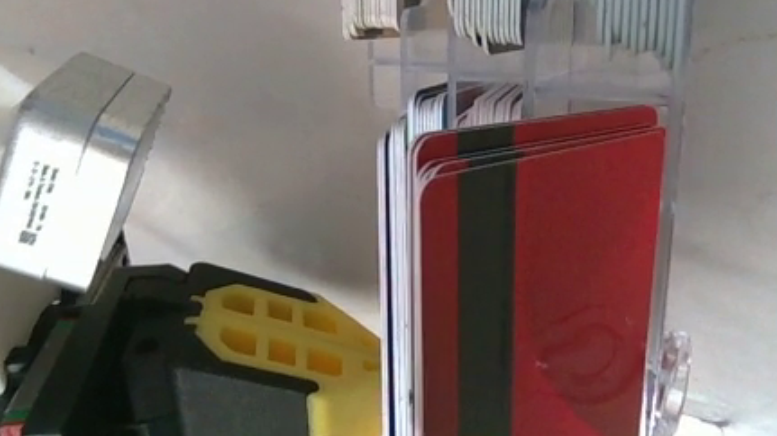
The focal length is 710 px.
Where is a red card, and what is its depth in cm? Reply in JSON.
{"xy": [581, 290], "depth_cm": 10.6}
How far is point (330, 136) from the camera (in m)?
0.247
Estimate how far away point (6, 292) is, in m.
0.163
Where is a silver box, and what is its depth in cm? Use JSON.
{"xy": [31, 208], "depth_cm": 14.3}
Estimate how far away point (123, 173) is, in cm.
14.3
